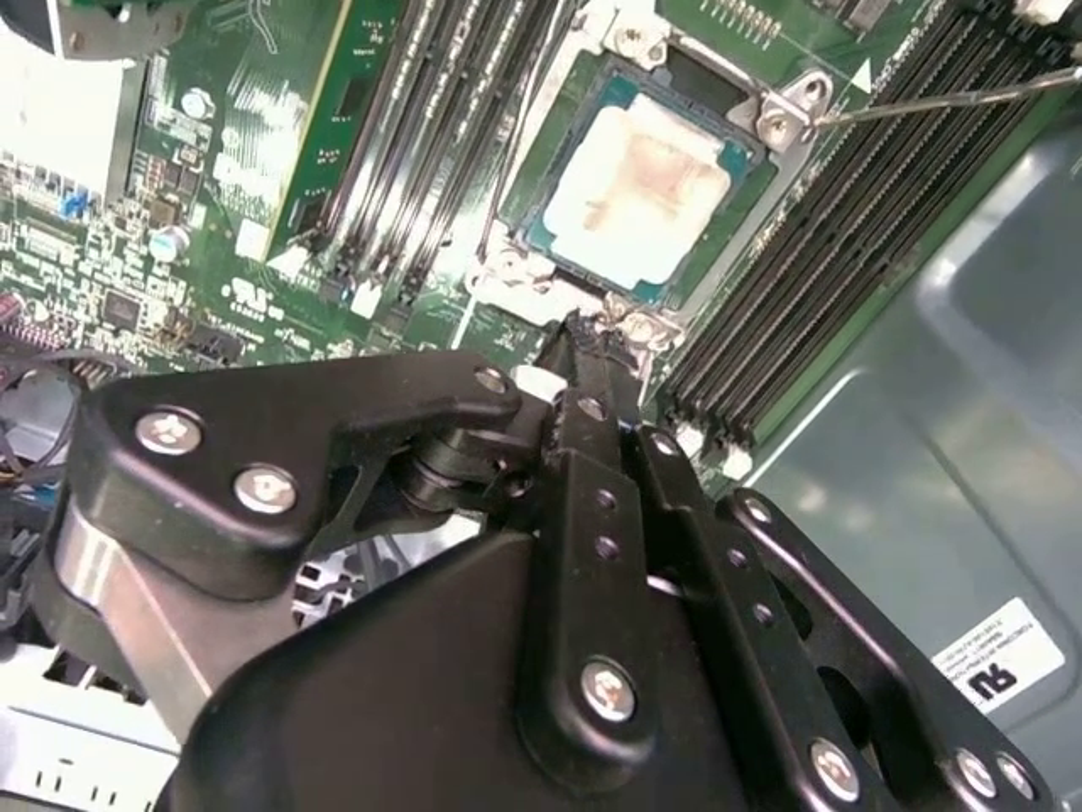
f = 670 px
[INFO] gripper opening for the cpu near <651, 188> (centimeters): 4.3
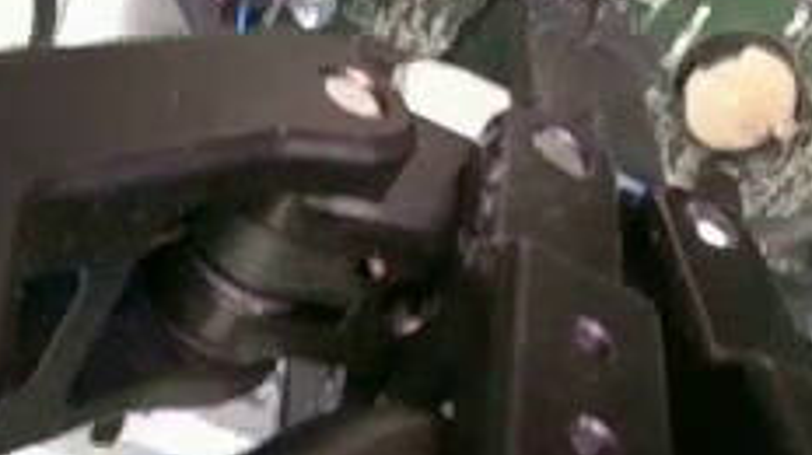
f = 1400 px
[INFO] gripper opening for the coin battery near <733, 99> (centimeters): 2.1
